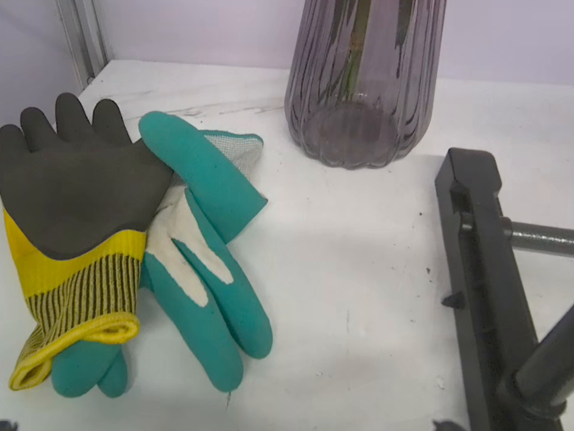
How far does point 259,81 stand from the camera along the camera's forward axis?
392 millimetres

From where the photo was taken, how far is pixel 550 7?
38.1 centimetres

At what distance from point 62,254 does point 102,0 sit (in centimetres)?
31.9

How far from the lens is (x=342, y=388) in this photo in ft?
0.634

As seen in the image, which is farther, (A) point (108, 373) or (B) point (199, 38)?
(B) point (199, 38)

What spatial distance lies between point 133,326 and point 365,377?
108 millimetres

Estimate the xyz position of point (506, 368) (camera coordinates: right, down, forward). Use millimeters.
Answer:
(86, 57, 179)

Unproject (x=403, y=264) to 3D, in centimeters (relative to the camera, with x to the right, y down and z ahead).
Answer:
(6.4, 2.6, 24.5)

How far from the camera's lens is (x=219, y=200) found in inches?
9.02

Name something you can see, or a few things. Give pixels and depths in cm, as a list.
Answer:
- vase (369, 41): 25.1 cm
- gloves (96, 230): 20.9 cm

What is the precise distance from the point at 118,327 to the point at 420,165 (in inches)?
9.02

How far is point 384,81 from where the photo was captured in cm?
26.8

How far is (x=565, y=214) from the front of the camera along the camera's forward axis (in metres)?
0.279

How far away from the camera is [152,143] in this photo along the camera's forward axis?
0.662 feet

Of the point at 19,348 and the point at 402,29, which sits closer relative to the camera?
the point at 19,348

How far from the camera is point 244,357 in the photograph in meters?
0.200

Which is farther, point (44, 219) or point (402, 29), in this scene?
point (402, 29)

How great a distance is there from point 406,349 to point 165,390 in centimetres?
11.6
